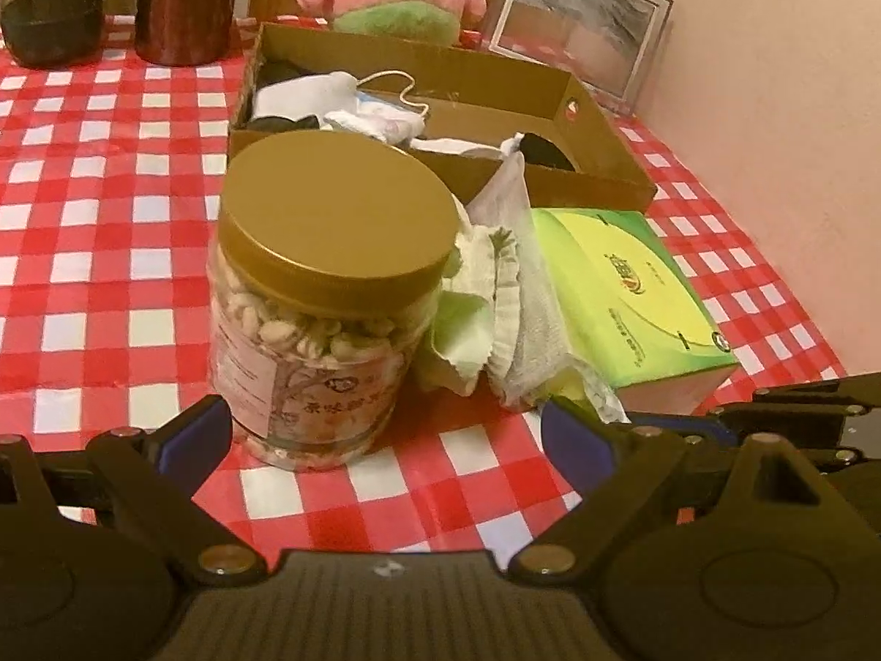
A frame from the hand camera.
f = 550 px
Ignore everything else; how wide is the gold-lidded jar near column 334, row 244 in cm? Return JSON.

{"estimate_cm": 8.8}

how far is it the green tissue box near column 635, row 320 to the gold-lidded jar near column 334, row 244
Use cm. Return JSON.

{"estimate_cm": 16.6}

